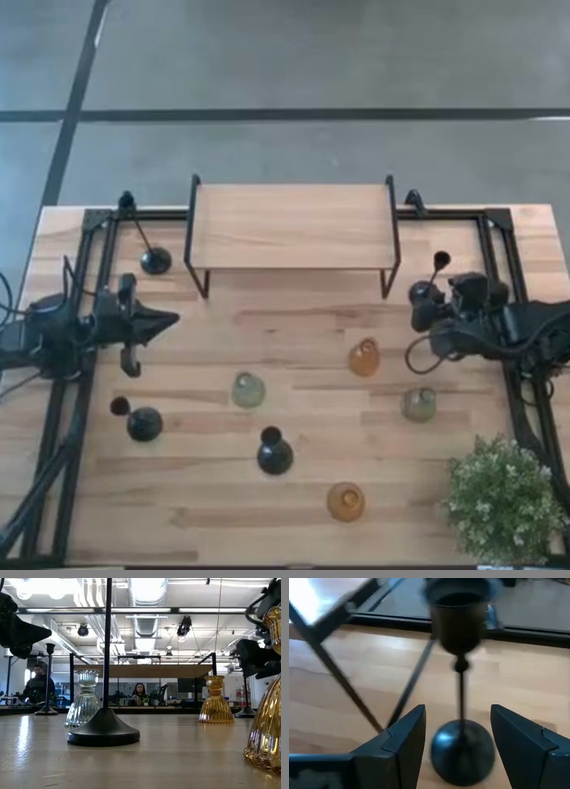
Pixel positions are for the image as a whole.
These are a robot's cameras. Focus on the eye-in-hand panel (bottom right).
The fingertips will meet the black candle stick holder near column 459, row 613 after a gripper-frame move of 0 centimeters to the left, 5 centimeters up and 2 centimeters back.
